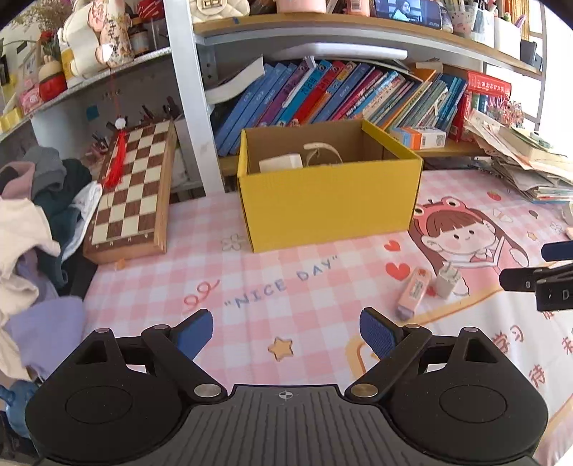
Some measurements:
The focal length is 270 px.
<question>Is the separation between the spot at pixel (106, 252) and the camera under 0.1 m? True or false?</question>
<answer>false</answer>
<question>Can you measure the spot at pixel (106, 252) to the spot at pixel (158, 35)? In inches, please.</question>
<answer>~17.4 in</answer>
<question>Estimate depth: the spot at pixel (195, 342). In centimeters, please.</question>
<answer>~11.4 cm</answer>
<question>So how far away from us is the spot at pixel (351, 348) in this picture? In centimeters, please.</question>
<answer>~25.1 cm</answer>
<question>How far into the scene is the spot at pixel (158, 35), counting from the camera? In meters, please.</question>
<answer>~0.368 m</answer>
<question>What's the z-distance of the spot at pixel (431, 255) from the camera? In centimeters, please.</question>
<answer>~33.9 cm</answer>
